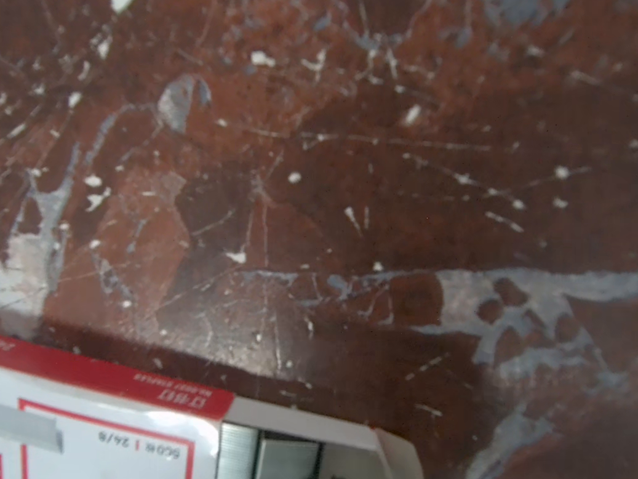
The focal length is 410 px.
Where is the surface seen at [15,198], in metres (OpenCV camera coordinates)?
(-0.071, -0.009, 0.097)

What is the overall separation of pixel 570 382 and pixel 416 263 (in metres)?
0.041

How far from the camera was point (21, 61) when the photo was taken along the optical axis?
9.0cm

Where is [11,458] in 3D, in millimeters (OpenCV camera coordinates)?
(-76, 50, 100)

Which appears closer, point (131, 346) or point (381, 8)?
point (381, 8)

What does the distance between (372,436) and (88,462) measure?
68 millimetres

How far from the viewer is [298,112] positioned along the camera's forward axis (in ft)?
0.276

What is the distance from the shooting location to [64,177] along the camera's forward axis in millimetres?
94

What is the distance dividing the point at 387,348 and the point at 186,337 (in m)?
0.048

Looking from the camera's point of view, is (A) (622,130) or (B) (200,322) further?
(B) (200,322)

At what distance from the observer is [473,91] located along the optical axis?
7.8 centimetres

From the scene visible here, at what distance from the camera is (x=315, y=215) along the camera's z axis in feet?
0.288

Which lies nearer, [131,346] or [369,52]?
[369,52]

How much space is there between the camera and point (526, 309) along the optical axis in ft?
0.281

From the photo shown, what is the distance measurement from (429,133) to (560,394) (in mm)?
60

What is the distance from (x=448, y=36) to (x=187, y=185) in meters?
0.059

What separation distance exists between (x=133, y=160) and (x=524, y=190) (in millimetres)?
81

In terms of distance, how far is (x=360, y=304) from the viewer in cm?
9.1

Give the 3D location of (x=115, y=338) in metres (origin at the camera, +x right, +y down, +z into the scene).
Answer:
(-0.050, 0.023, 0.102)

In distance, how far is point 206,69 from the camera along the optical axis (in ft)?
0.278

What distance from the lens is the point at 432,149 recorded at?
0.082m
